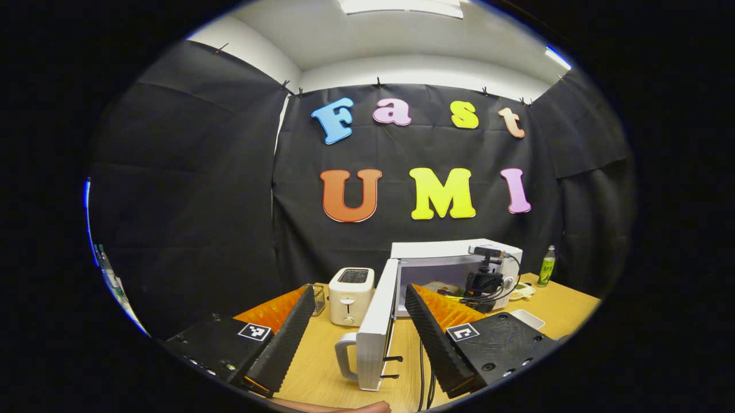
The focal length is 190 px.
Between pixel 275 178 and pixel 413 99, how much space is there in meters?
0.95

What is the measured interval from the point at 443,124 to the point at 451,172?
13.01 inches

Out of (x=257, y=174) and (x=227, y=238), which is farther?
(x=257, y=174)

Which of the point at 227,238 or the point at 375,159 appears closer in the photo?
the point at 227,238

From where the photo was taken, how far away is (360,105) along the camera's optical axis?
91.9 centimetres

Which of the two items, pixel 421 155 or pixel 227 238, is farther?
pixel 421 155

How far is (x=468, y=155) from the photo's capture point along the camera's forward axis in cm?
83.5

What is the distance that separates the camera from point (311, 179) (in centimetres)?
89.1

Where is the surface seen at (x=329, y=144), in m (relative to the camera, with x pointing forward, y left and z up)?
(0.915, 0.192, 0.394)

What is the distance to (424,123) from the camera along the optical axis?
0.88 m

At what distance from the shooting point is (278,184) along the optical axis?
2.862 feet

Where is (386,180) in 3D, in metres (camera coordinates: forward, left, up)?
(0.874, -0.104, 0.154)

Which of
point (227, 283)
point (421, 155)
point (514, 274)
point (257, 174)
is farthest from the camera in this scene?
point (421, 155)

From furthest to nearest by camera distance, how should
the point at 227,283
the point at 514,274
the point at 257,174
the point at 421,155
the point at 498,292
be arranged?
the point at 421,155, the point at 257,174, the point at 227,283, the point at 514,274, the point at 498,292

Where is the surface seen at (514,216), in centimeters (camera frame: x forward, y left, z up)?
(73.1, -78.5, -4.5)

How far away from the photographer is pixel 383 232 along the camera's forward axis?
0.84m

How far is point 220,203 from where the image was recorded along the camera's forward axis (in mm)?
590

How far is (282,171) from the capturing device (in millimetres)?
886

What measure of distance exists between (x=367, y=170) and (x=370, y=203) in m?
0.19

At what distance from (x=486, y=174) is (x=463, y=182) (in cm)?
15.6

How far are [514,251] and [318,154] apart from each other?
3.170 ft

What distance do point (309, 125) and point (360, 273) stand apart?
36.08 inches

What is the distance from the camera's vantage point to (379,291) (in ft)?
0.82
